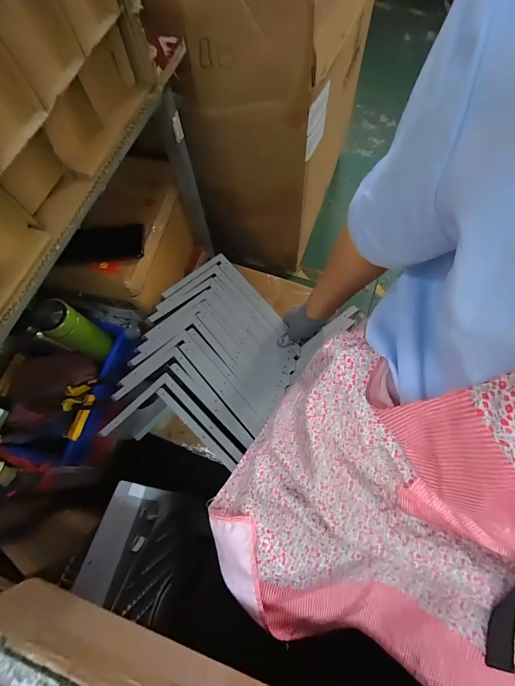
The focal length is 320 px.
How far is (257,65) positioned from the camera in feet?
1.706

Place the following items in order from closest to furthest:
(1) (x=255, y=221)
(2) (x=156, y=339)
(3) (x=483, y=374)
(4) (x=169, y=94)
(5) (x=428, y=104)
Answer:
(5) (x=428, y=104), (3) (x=483, y=374), (4) (x=169, y=94), (2) (x=156, y=339), (1) (x=255, y=221)

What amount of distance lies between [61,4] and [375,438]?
0.492 meters

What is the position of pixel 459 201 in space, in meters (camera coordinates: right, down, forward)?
(0.082, -0.058, 0.132)

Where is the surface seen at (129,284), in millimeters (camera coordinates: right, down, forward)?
(-226, -103, 573)

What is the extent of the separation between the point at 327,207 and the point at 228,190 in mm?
571

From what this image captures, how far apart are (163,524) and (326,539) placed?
1.184ft

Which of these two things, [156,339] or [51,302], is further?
[156,339]

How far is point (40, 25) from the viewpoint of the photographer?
0.902 ft

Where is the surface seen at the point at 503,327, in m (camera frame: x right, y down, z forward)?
(0.113, -0.007, 0.149)

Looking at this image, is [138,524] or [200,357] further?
[200,357]

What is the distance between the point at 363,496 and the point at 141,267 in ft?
1.654

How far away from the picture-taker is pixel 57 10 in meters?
0.281

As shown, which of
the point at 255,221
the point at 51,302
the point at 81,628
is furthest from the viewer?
the point at 255,221

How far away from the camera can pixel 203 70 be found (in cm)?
52.5

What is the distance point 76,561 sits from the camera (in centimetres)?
51.8

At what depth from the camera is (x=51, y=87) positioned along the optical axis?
0.295 meters

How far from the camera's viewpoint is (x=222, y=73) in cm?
53.1

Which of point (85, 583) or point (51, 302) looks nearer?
point (85, 583)

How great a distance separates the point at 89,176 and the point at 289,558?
1.630 ft

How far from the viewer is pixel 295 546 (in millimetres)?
378

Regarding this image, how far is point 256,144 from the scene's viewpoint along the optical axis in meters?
0.677

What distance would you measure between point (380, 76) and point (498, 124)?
66.25 inches
